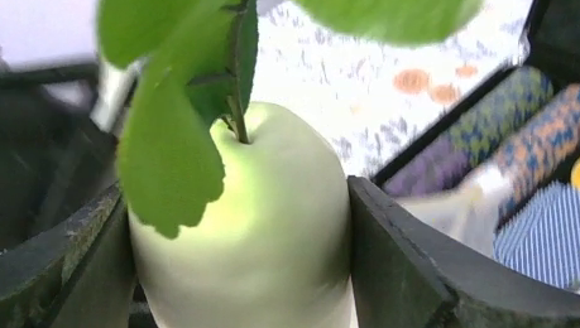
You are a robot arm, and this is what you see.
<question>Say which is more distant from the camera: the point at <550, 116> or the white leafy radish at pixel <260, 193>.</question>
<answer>the point at <550, 116></answer>
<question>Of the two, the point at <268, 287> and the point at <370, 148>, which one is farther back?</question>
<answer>the point at <370, 148></answer>
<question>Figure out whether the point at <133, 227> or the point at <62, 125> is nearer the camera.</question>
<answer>the point at <133, 227></answer>
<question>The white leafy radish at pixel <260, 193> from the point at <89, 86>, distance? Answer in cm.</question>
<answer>about 8.0 cm</answer>
